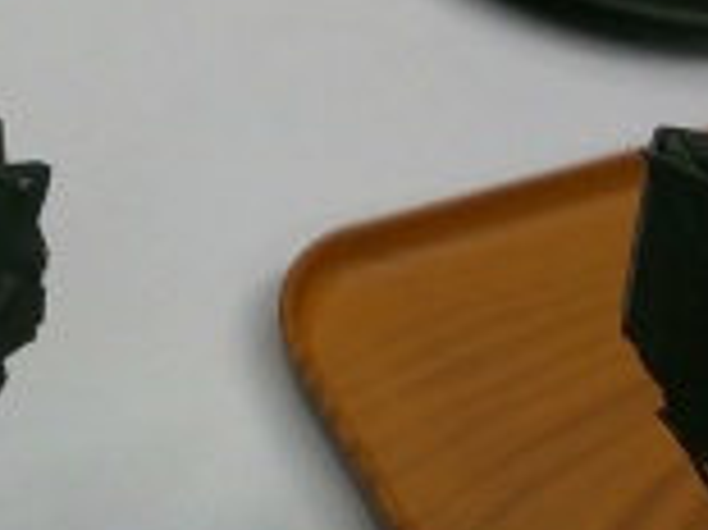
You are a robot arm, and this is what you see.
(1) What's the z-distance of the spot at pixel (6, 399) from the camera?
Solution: Its depth is about 239 millimeters.
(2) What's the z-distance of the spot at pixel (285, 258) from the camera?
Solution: Its depth is about 286 millimeters.
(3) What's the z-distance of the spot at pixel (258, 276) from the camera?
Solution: Its depth is about 279 millimeters.
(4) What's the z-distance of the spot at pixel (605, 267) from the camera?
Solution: Its depth is about 298 millimeters.
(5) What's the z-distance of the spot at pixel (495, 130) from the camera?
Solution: Its depth is about 341 millimeters.
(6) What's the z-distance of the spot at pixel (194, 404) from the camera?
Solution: Its depth is about 247 millimeters.
